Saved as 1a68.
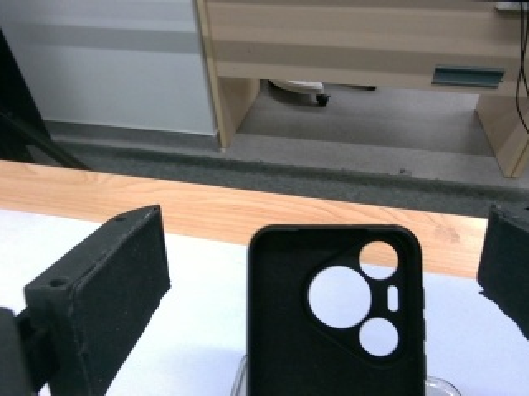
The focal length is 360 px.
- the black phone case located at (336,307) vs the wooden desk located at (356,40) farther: The wooden desk
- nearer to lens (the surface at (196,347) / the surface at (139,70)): The surface at (196,347)
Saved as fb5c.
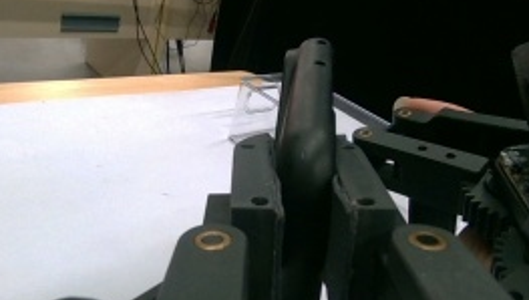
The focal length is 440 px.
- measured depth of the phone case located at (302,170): 9 centimeters
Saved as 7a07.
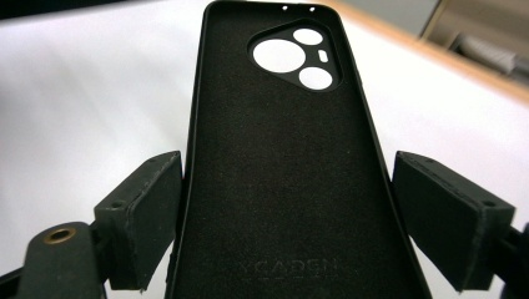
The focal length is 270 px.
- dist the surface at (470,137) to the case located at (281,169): 27 centimeters
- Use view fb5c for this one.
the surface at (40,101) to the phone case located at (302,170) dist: 45 centimeters
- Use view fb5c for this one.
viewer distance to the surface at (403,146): 17 centimeters
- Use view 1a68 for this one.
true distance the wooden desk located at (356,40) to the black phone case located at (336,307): 111 centimeters
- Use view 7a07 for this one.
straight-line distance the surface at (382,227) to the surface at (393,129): 21 centimeters
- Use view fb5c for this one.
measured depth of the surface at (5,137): 39 centimeters
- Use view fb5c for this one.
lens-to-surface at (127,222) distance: 34 centimeters
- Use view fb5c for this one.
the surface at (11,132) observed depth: 40 centimeters
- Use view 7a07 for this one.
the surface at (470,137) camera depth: 28 centimeters
